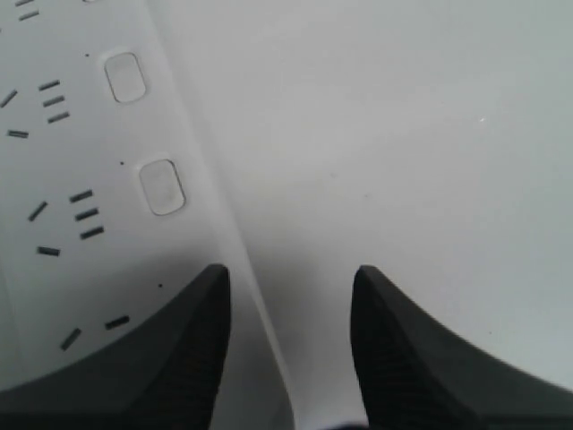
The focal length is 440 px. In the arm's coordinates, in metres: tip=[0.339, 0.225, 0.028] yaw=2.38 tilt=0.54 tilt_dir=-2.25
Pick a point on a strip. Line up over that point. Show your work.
Strip: at (42, 206)
Where the gripper would land: (292, 312)
Offset right in the picture ≈ -0.076 m
Offset up in the picture ≈ 0.032 m
Picture right, in the arm's axes = (cos(yaw), sin(yaw)) = (cos(2.38), sin(2.38)) = (-0.724, 0.690)
Picture up, in the arm's axes = (-sin(yaw), cos(yaw)) = (-0.690, -0.724)
Move = offset right * picture right + offset up * picture up = -0.076 * (-0.724, 0.690) + 0.032 * (-0.690, -0.724) = (0.033, -0.076) m
New position = tip + move = (0.339, 0.225) + (0.033, -0.076) = (0.372, 0.149) m
Distance to move = sqrt(0.033^2 + (-0.076)^2) = 0.083 m
Lined up before moving (within 0.02 m)? 0.083 >= 0.02, so no
